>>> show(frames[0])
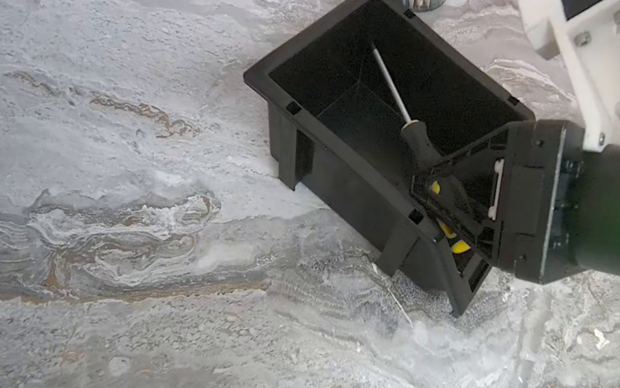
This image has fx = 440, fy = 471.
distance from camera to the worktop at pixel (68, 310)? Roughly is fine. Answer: 28 cm
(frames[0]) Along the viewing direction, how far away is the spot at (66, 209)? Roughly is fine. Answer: 31 cm
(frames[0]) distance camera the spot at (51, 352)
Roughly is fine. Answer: 27 cm
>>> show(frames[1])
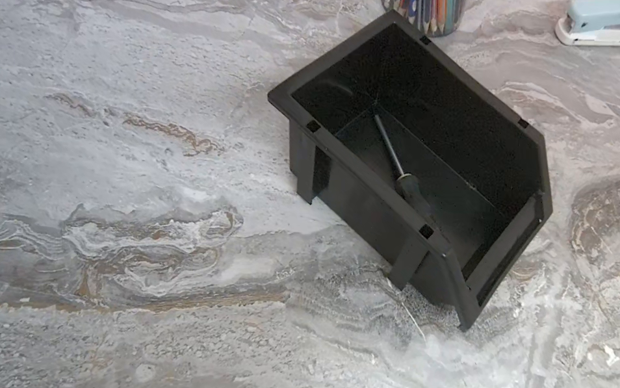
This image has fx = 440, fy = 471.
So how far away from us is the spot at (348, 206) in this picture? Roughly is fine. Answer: 30 cm
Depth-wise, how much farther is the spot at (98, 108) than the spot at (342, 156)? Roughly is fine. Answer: 11 cm
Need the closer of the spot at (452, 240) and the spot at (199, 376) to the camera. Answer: the spot at (199, 376)
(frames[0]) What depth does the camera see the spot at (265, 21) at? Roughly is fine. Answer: 40 cm
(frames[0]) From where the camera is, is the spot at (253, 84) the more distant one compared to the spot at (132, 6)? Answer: no
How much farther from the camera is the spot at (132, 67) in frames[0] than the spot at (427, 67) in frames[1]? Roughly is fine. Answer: 5 cm
